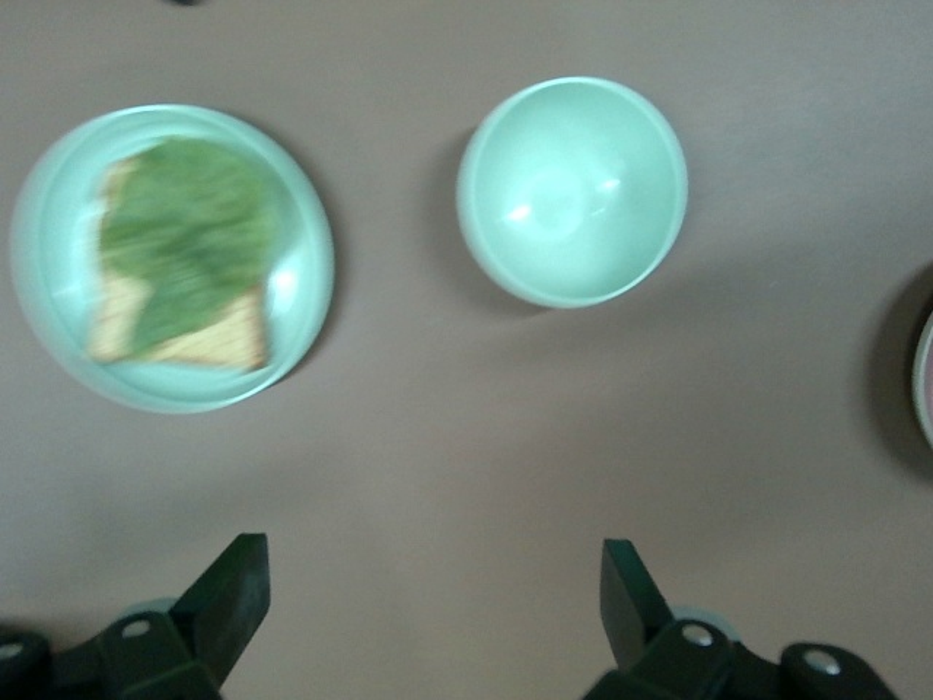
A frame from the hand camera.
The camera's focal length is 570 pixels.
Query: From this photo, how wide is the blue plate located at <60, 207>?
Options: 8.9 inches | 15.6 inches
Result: 8.9 inches
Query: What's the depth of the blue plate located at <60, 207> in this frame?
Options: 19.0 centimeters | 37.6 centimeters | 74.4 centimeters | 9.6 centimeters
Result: 37.6 centimeters
